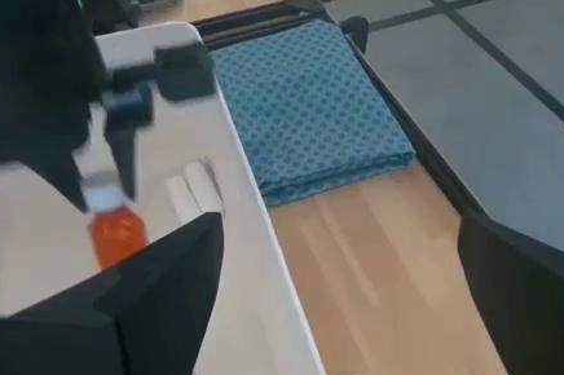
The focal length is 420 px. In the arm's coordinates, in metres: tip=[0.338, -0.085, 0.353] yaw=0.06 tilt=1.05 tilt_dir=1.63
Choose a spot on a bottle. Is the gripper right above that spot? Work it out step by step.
Bottle: pixel (115, 226)
Where the gripper would land: (317, 373)
Offset right in the picture: about -0.148 m
Offset up in the picture: about 0.111 m
Picture right, in the arm's axes = (cos(yaw), sin(yaw)) = (cos(0.06), sin(0.06)) = (0.998, 0.060)
Picture up, in the arm's axes = (-sin(yaw), cos(yaw)) = (-0.060, 0.998)
Move = offset right * picture right + offset up * picture up = -0.148 * (0.998, 0.060) + 0.111 * (-0.060, 0.998) = (-0.154, 0.102) m
Target = tip + move = (0.338, -0.085) + (-0.154, 0.102) = (0.184, 0.017) m
Length of the move = sqrt((-0.154)^2 + 0.102^2) = 0.185 m
Lined up (within 0.02 m)? 0.185 >= 0.02, so no
